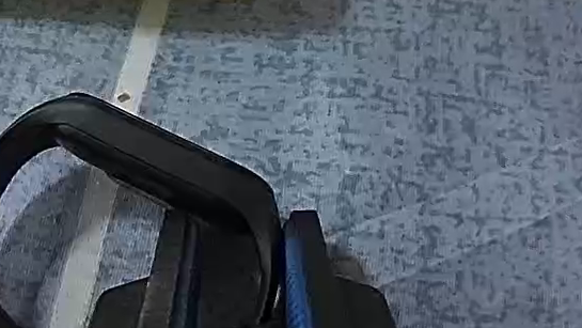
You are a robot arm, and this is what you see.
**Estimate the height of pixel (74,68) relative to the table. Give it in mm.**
Its height is 0 millimeters.

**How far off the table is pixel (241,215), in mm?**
Its height is 17 millimeters.

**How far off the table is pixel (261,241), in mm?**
It's 16 millimeters up.

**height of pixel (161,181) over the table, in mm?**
Its height is 18 millimeters.

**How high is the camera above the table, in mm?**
It's 126 millimeters up.

